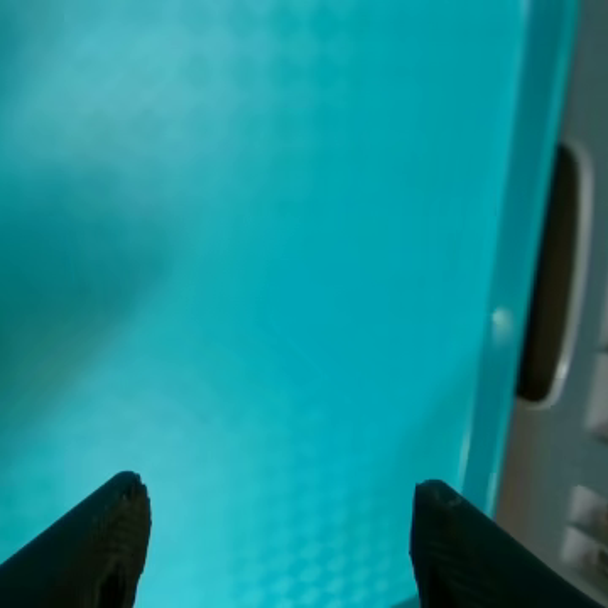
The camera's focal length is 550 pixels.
| required vertical TCP shift to the teal tray located at [166, 211], wrist frame | up 0.4 in |
| the teal tray located at [166, 211] side relative to gripper (left/right) | left |
| measured depth of the teal tray located at [166, 211] | 8.4 in |
